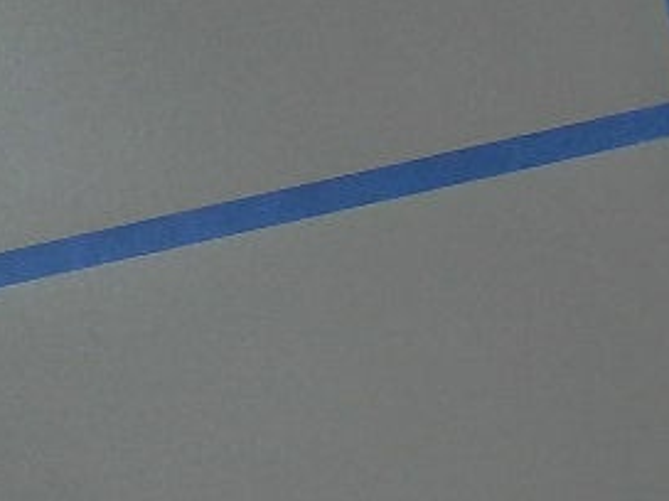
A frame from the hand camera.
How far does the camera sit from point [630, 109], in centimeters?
33.0
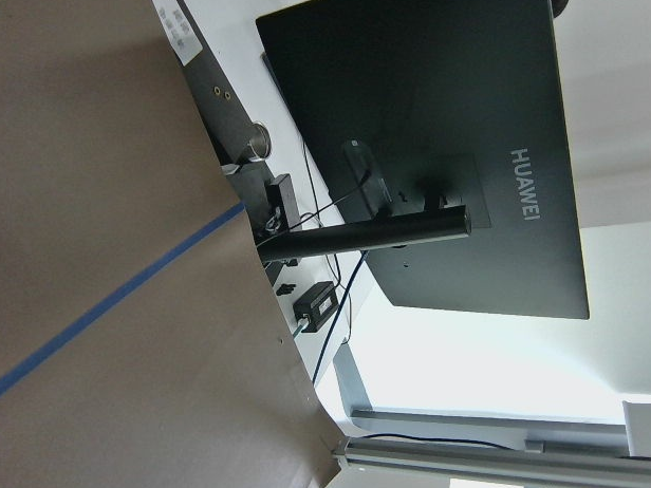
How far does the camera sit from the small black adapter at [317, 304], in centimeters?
81.6
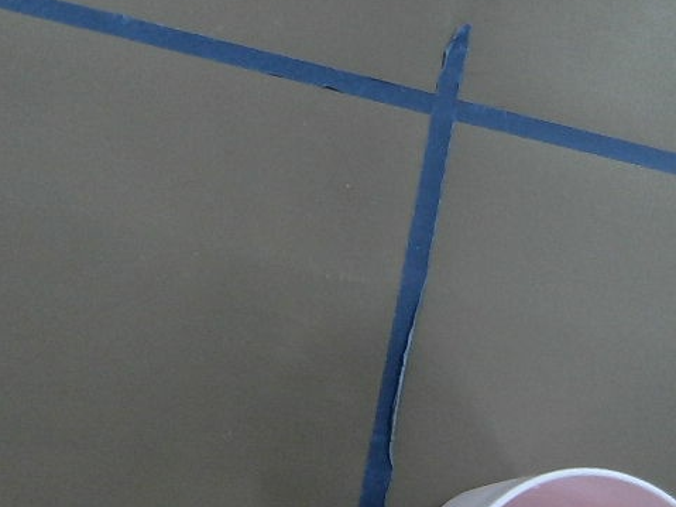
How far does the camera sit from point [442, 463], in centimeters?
23.5
